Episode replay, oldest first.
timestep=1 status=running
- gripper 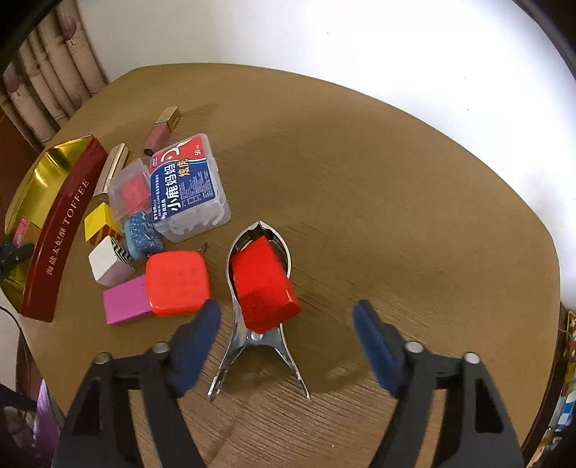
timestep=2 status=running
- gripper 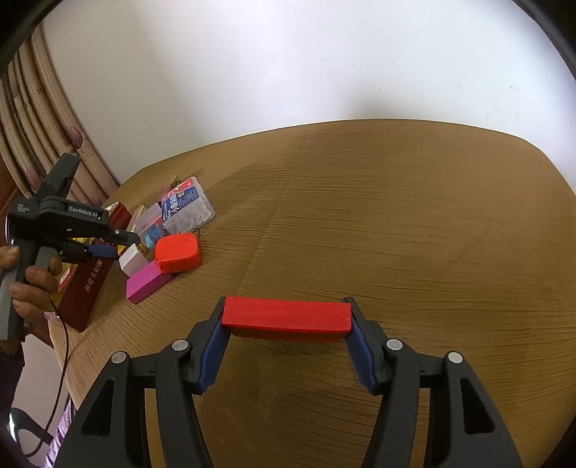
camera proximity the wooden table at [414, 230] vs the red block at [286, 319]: the red block
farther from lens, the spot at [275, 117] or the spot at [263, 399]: the spot at [275, 117]
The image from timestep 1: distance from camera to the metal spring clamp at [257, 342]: 13.7 centimetres
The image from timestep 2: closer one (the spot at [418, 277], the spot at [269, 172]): the spot at [418, 277]
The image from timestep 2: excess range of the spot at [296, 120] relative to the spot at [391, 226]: 22.5 centimetres
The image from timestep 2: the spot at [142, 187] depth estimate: 47.4 centimetres
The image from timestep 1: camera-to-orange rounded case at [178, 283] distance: 13.5 centimetres
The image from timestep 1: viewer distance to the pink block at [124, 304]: 13.6 centimetres
